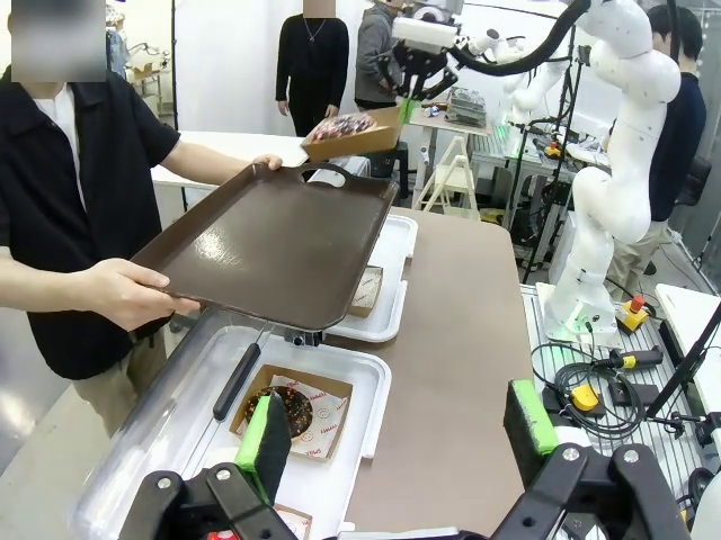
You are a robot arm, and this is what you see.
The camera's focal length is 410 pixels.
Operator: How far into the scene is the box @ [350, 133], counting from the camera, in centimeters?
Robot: 56 cm from the camera.
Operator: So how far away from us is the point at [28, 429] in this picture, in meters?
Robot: Its depth is about 1.31 m.
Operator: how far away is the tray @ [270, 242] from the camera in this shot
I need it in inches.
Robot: It's 22 in away.
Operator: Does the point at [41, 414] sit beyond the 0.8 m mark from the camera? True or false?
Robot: true
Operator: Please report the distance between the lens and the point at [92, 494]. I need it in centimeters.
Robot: 37 cm or so.
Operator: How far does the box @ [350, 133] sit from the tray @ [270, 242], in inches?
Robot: 8 in
